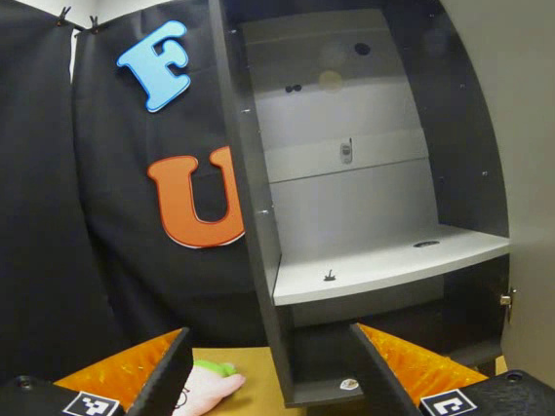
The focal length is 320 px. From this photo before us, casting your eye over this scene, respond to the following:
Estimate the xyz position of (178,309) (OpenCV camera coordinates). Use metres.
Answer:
(-0.270, 0.321, 0.791)

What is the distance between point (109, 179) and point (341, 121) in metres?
0.66

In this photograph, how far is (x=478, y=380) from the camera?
0.08m

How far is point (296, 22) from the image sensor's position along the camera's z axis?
60.3cm

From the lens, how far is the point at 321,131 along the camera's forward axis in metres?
0.60

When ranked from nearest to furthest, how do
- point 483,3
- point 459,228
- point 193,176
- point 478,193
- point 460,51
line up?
1. point 483,3
2. point 460,51
3. point 478,193
4. point 459,228
5. point 193,176

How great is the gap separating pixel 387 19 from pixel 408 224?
536 millimetres

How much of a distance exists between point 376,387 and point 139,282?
850 millimetres

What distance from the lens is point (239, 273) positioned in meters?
0.77

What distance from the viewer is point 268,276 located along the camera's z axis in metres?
0.36

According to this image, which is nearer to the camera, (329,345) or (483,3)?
(483,3)

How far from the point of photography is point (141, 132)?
0.82 m

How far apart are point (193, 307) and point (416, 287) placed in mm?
564

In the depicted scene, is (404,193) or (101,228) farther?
(101,228)

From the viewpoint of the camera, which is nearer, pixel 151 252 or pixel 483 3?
pixel 483 3

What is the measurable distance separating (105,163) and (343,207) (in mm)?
683

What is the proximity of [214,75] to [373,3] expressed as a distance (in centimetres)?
49.3

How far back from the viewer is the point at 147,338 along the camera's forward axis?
81.5 cm

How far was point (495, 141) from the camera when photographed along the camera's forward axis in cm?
35.2

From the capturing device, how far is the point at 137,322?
2.689 ft

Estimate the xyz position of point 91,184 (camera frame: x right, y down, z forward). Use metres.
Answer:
(-0.556, -0.073, 0.811)

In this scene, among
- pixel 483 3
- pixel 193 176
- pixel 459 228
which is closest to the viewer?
pixel 483 3

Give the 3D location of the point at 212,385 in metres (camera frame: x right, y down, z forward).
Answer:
(-0.117, 0.368, 0.474)
